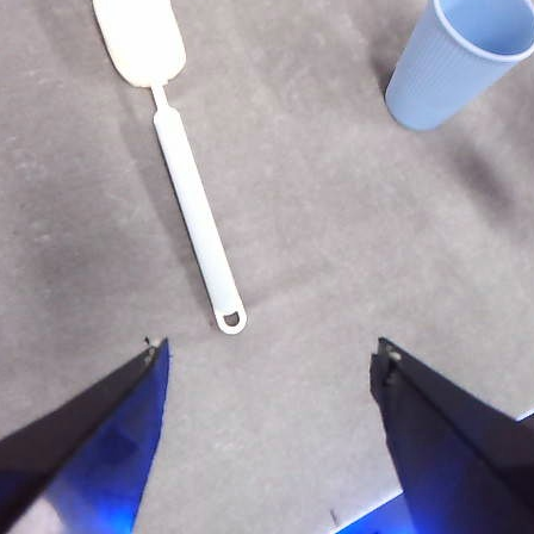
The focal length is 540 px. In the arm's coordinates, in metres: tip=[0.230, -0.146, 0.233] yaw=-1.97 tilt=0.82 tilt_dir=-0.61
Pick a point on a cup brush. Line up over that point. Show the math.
Cup brush: at (180, 141)
Spot straight below the gripper: (193, 447)
Error right in the image ≈ -0.023 m
Error up in the image ≈ 0.203 m
Image right, in the arm's axes = (cos(yaw), sin(yaw)) = (cos(-1.97), sin(-1.97)) = (-0.389, -0.921)
Image up, in the arm's axes = (-sin(yaw), cos(yaw)) = (0.921, -0.389)
Move = error right × image right + error up × image up = -0.023 × (-0.389, -0.921) + 0.203 × (0.921, -0.389) = (0.196, -0.058) m
Target = tip + move = (0.230, -0.146) + (0.196, -0.058) = (0.426, -0.204) m
Length of the move = √(0.196² + (-0.058)²) = 0.204 m
Already lined up (within 0.02 m)? 0.204 ≥ 0.02, so no
